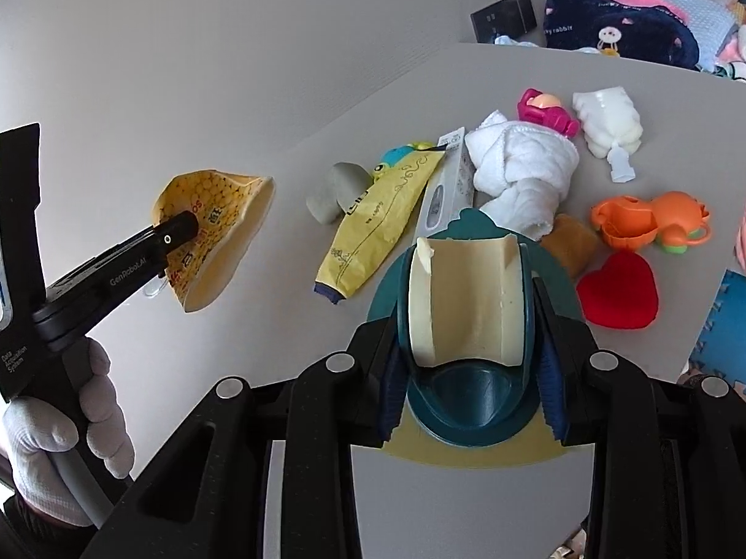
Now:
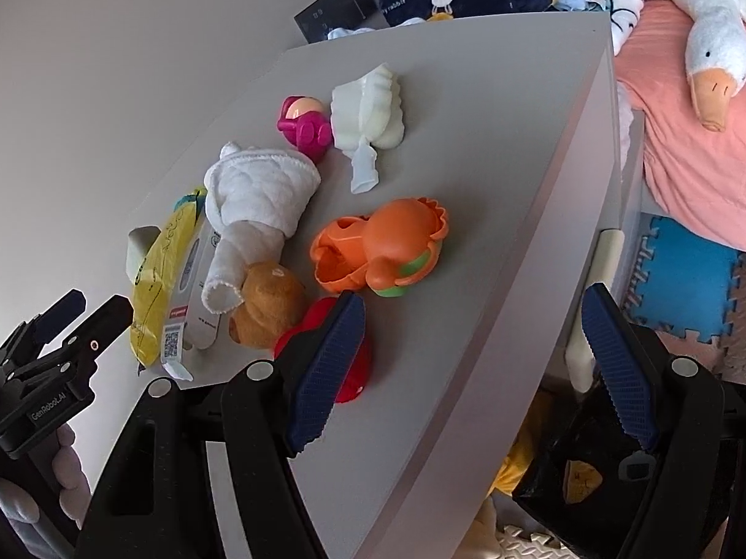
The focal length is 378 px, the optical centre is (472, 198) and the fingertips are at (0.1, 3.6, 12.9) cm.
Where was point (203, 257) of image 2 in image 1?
[455, 202]
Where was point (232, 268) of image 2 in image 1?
[549, 212]
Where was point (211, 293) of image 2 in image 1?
[533, 228]
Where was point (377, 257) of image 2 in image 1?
[672, 224]
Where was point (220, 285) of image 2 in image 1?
[543, 224]
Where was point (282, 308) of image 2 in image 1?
[587, 249]
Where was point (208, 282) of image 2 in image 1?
[529, 220]
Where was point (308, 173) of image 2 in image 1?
[576, 156]
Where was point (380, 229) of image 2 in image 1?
[672, 207]
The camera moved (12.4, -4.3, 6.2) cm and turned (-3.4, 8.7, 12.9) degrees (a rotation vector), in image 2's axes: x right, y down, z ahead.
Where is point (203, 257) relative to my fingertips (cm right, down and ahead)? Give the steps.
Match in image 1: (455, 202)
Lens distortion: too large to triangulate
Depth by eye ~ 19.9 cm
Right of the camera ~ -17.6 cm
Down from the camera ~ 3.9 cm
From the fingertips = (right, down, depth) - fingertips = (-17.6, 3.9, 19.9) - (0.1, 3.6, 12.9) = (-17.7, 0.3, 7.0) cm
Would closing now pinch that exact spot? no
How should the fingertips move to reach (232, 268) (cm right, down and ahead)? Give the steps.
Match in image 1: (549, 212)
Lens distortion: too large to triangulate
Depth by eye ~ 15.2 cm
Right of the camera ~ -11.5 cm
Down from the camera ~ 3.3 cm
From the fingertips = (right, down, depth) - fingertips = (-11.5, 3.3, 15.2) - (0.1, 3.6, 12.9) = (-11.6, -0.3, 2.3) cm
Would closing now pinch that exact spot? no
